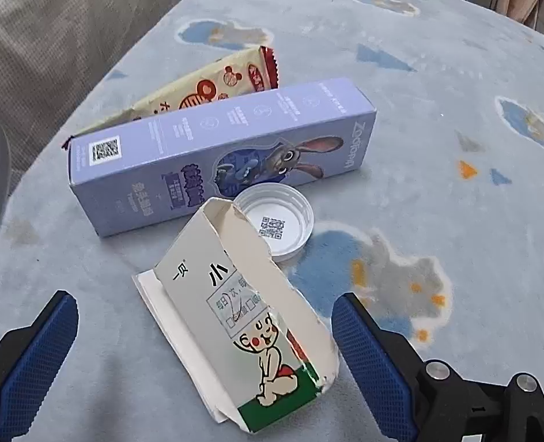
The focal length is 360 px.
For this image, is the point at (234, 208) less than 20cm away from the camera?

yes

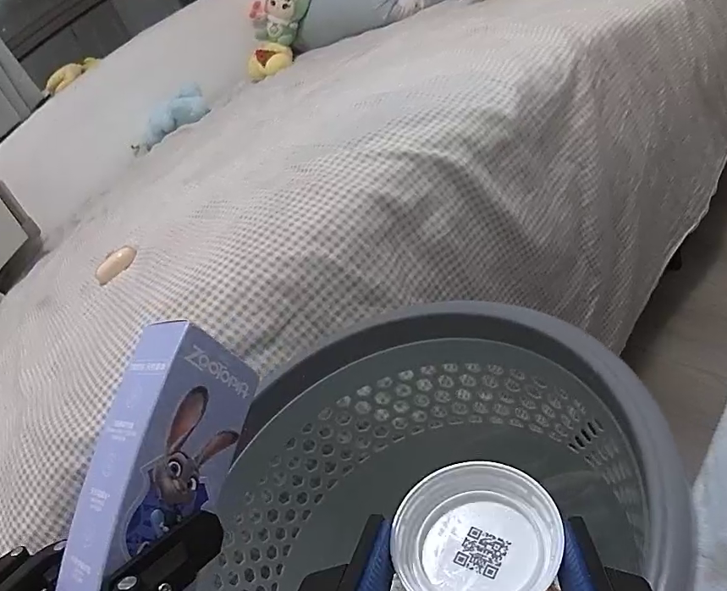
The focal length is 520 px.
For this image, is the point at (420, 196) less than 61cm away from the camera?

yes

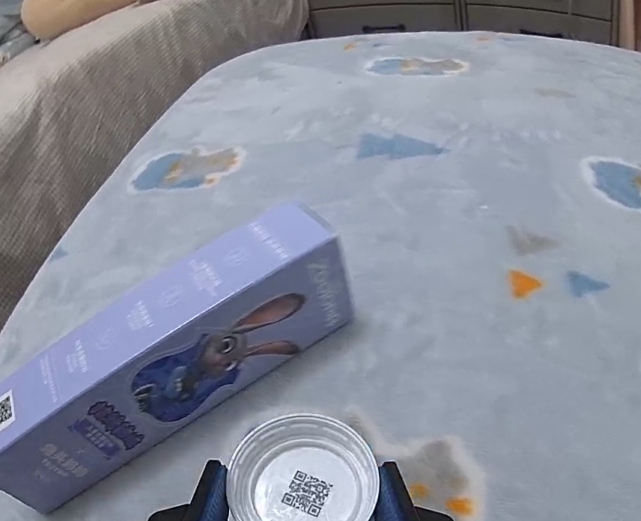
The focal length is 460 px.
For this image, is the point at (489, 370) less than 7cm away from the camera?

no

